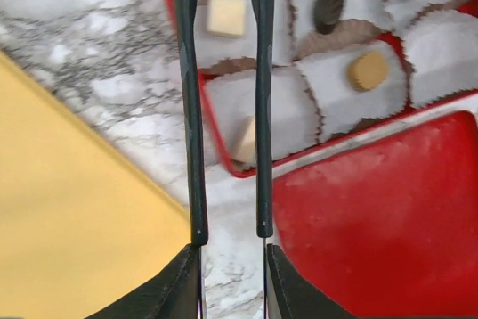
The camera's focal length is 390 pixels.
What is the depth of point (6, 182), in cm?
29.1
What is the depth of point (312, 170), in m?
0.329
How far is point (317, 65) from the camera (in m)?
0.313
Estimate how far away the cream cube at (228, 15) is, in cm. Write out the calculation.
Physical span ≈ 2.7 cm
Edges: (208, 13), (244, 17)
Span in pixels = √((244 - 208)² + (17 - 13)²) = 36 px
Depth = focal length × physical span / span in pixels = 390 × 2.7 / 36 = 29.2 cm
